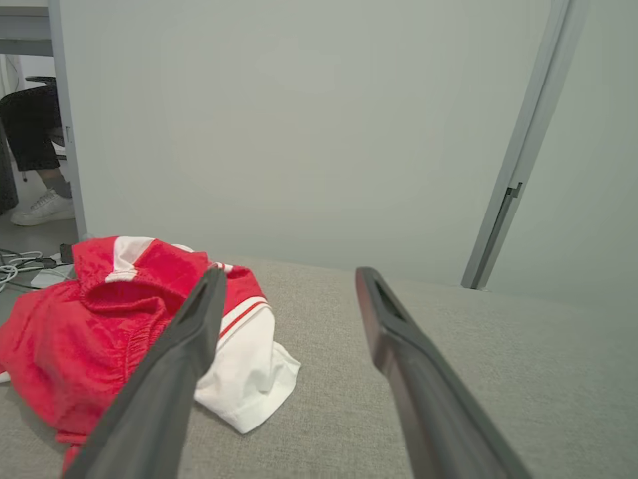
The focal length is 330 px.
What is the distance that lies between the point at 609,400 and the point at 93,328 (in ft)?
1.454

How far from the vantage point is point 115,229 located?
786 millimetres

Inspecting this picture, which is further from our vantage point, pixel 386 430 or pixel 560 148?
pixel 560 148

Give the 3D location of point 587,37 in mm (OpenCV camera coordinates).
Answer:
(507, -381, 629)

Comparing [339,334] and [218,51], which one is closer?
[339,334]

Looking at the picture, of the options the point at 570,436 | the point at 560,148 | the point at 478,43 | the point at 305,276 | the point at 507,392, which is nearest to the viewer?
the point at 570,436

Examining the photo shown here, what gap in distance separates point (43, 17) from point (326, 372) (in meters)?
0.988

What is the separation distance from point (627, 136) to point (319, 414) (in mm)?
845

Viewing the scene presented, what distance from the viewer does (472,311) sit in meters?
0.430

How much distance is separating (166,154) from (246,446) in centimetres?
67.8

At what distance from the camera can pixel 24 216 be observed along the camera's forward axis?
1404mm

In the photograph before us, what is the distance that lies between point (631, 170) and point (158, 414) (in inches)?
38.10

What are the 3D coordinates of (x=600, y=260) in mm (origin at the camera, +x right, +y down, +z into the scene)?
(662, 49, 781)

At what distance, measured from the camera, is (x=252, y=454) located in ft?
0.691

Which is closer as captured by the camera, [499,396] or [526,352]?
[499,396]

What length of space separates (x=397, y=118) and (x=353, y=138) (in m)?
0.095

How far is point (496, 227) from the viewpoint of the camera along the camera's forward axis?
774 mm

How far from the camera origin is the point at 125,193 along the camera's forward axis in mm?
759

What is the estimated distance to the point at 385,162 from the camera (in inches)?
28.18

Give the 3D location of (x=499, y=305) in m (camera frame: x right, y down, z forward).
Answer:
(0.254, 0.092, 0.467)

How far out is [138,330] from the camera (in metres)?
0.222

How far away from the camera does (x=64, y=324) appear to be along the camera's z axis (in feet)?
0.670

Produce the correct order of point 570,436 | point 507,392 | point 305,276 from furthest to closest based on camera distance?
point 305,276, point 507,392, point 570,436
